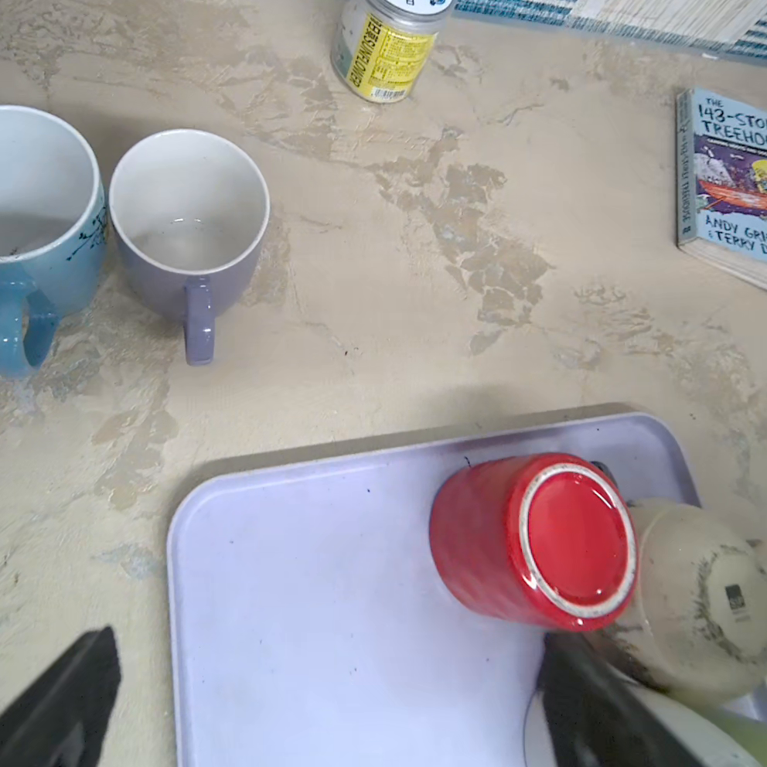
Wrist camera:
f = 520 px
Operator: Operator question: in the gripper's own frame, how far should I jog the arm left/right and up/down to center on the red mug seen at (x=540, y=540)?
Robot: To center the red mug seen at (x=540, y=540) on the tool axis, the gripper moves 11.1 centimeters right and 12.8 centimeters down.
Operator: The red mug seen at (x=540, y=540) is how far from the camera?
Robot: Looks like 26.5 centimeters.
